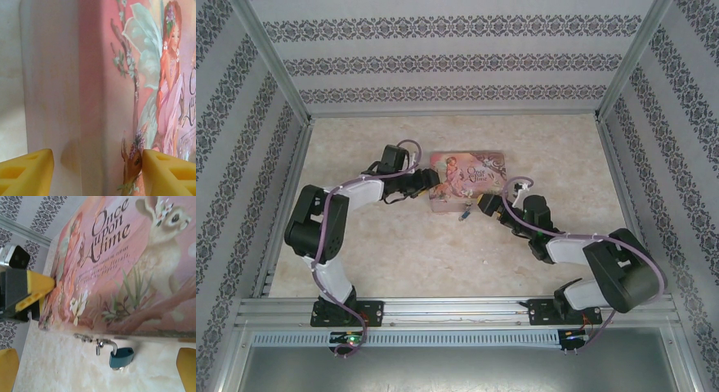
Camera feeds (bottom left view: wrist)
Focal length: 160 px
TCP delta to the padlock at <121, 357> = 3 cm right, then 6 cm down, then 5 cm forward
